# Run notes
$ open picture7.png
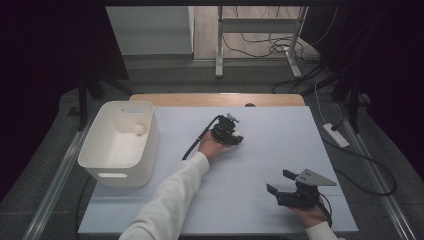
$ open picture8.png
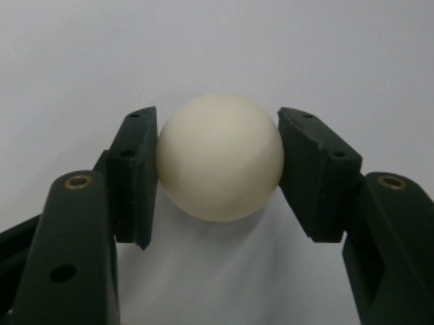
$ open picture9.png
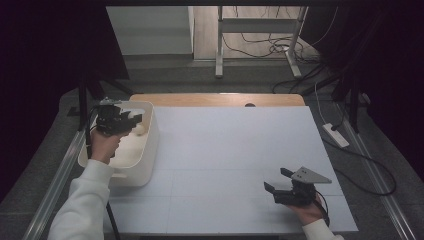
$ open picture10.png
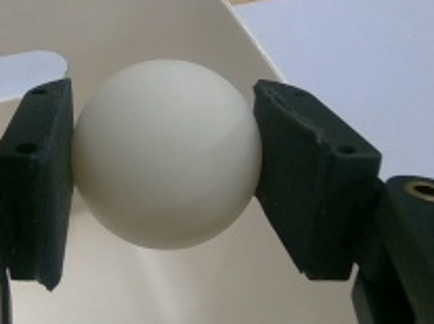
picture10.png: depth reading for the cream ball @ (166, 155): 96 millimeters.
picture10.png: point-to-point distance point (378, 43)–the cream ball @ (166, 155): 346 millimeters.
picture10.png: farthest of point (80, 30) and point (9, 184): Point (80, 30).
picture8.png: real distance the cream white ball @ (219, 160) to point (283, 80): 81 millimeters.
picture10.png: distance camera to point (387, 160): 333 millimeters.
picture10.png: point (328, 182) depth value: 85 millimeters.
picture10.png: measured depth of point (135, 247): 248 millimeters.
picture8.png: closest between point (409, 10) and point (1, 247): Point (1, 247).
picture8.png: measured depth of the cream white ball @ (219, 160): 76 millimeters.
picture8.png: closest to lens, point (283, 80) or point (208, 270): Point (208, 270).
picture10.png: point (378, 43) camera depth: 398 millimeters.
